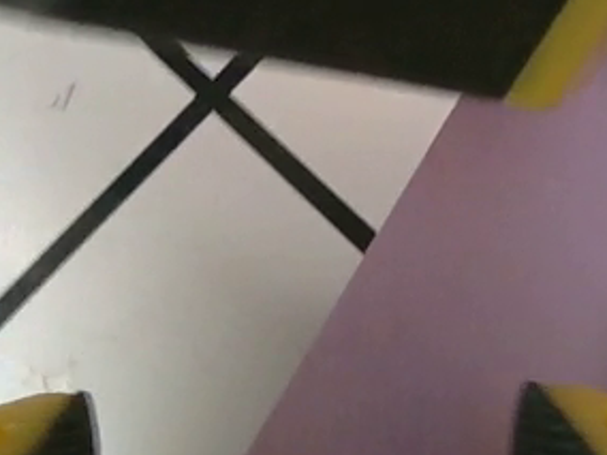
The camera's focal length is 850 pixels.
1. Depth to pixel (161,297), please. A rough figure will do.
14 cm
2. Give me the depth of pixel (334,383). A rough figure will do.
13 cm
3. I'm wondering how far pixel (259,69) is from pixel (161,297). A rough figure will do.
4 cm
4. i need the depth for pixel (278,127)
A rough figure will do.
14 cm
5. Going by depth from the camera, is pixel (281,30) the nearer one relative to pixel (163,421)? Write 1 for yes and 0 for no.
1
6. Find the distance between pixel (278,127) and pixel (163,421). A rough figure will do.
5 cm
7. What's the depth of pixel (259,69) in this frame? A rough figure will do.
14 cm
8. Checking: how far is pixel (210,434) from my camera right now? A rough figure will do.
13 cm
